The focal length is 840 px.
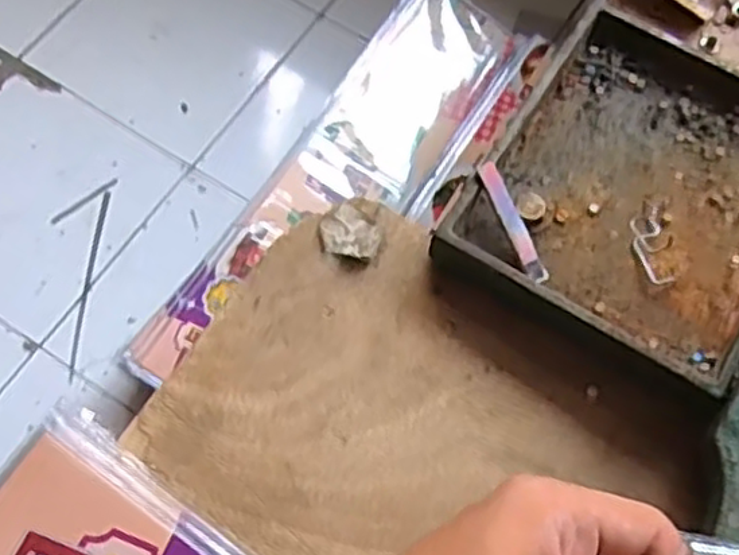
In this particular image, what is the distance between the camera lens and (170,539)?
0.980 feet

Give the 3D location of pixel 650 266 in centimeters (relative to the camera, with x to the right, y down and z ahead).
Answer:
(11.9, -0.5, 35.7)

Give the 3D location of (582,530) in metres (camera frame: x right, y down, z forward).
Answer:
(0.067, 0.080, 0.263)

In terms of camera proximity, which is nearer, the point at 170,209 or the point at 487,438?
the point at 487,438

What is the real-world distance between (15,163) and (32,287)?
218mm

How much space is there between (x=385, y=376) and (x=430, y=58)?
0.832 m

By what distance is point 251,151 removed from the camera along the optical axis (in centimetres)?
124.6

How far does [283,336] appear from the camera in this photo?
1.182ft

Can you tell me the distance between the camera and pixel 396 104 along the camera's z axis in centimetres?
112.6

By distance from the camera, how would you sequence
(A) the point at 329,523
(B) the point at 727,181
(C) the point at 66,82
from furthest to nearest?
(C) the point at 66,82 > (B) the point at 727,181 > (A) the point at 329,523

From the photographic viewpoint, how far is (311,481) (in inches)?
13.42

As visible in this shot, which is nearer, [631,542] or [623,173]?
[631,542]

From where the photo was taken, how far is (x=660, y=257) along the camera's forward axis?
362 millimetres

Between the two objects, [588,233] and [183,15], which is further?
[183,15]

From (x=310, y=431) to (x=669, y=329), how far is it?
0.155 metres

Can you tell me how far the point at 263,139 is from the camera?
4.113 feet

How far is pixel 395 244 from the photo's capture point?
0.375 m

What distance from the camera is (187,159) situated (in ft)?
4.057

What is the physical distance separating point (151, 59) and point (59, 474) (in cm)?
112.0

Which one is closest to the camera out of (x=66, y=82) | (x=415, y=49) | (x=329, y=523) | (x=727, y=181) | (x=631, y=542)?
(x=631, y=542)

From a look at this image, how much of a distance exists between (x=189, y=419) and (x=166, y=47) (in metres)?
1.098

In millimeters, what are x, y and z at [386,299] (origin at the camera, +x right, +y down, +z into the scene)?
(8, 10, 367)

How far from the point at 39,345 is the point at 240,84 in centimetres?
49.1
